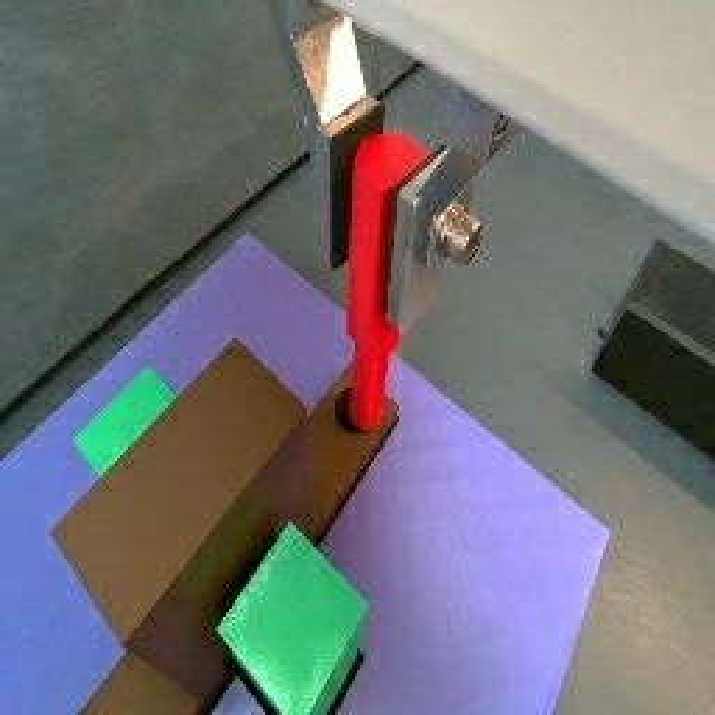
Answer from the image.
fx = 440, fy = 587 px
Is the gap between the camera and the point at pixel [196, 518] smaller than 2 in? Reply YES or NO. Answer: NO
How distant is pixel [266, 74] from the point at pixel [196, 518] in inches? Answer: 13.4 in
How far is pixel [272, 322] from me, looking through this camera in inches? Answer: 9.4 in
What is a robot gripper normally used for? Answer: It is used to grasp, hold and move objects.
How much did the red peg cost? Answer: The photo can't show that.
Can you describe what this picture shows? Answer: A metal gripper holds a red peg at a hole in a brown block, with green pieces nearby on a purple-blue surface and a grey floor around it.
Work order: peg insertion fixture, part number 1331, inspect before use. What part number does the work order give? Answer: Part number 1331.
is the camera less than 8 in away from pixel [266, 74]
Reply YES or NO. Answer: NO
